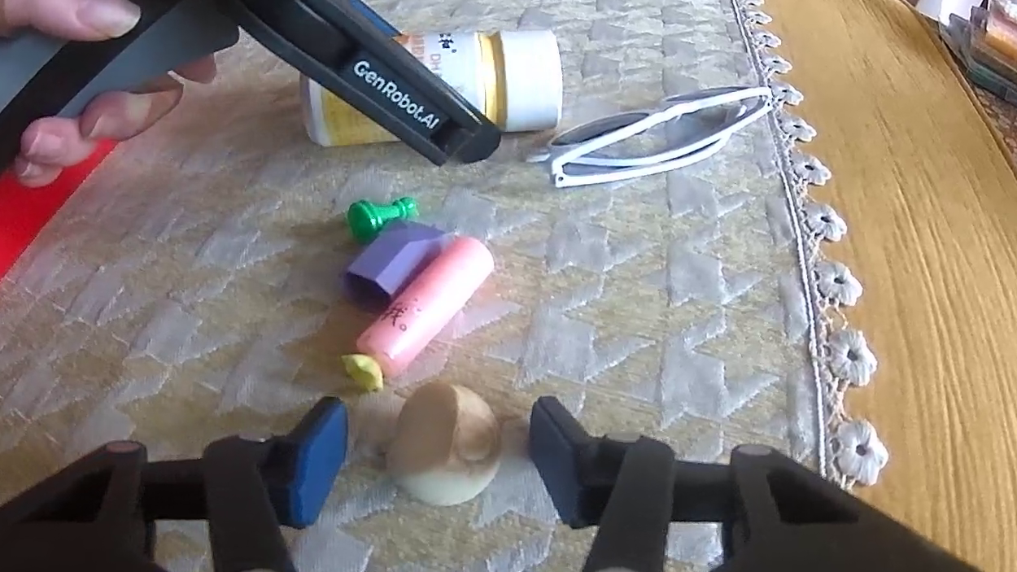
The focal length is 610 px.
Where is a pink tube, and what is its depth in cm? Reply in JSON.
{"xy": [438, 293], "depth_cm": 18.5}
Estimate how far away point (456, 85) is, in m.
0.225
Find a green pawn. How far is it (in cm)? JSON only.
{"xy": [365, 216], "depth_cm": 21.2}
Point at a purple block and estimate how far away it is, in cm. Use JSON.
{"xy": [402, 249], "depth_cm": 19.6}
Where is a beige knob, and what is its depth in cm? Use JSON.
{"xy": [443, 459], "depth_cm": 14.0}
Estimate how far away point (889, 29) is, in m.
0.352
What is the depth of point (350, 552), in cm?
14.5
